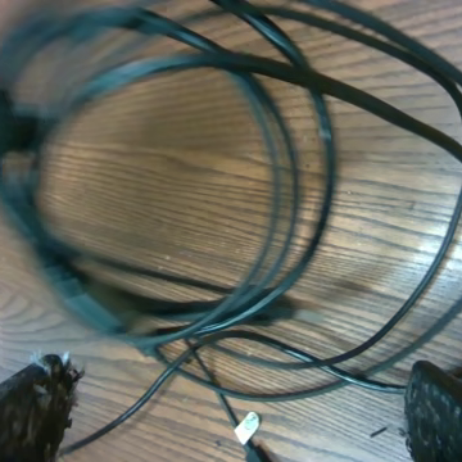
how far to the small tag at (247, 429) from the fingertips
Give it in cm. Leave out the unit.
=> 20.4
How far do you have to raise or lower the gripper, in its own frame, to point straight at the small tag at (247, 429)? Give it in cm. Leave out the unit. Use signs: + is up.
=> -16.3
